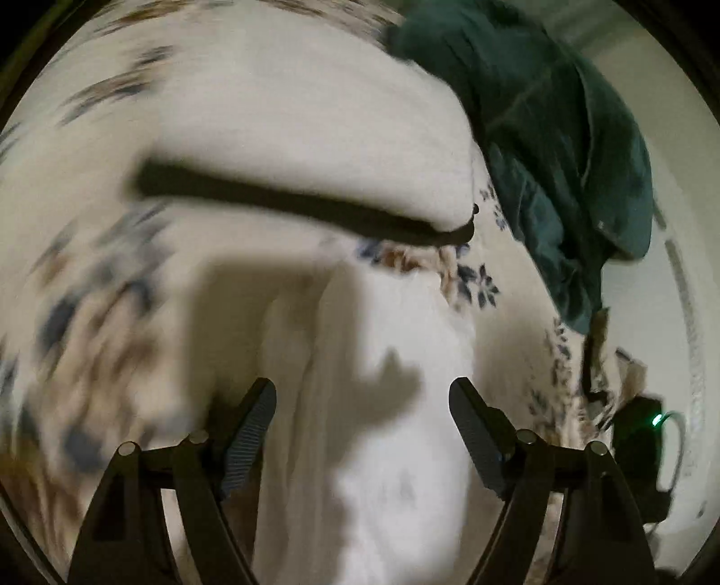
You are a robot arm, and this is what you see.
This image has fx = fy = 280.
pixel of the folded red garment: Not in frame
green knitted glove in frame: No
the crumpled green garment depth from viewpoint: 35.9 cm
